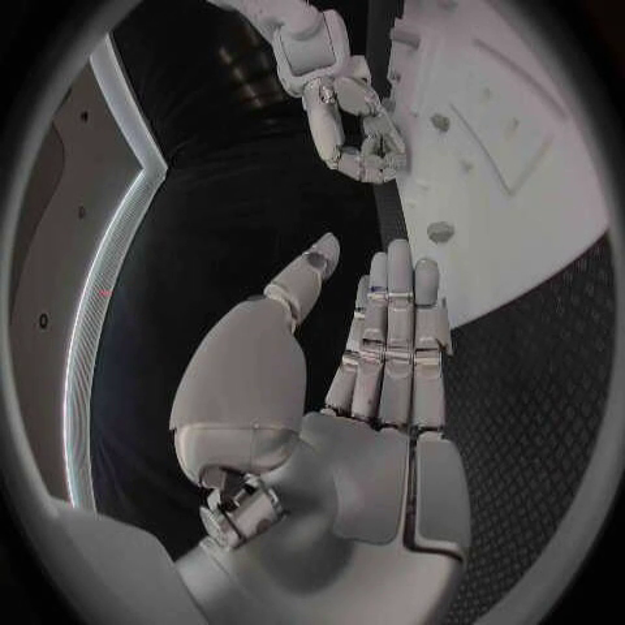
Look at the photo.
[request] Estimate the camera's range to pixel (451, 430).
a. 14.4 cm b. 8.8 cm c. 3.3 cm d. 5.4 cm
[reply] a. 14.4 cm
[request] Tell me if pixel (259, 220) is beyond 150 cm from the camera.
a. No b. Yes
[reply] a. No
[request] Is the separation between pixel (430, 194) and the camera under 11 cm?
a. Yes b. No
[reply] b. No
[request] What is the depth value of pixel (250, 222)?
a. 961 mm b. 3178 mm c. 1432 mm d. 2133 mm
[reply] a. 961 mm
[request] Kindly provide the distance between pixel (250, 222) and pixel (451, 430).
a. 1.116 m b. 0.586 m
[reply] a. 1.116 m
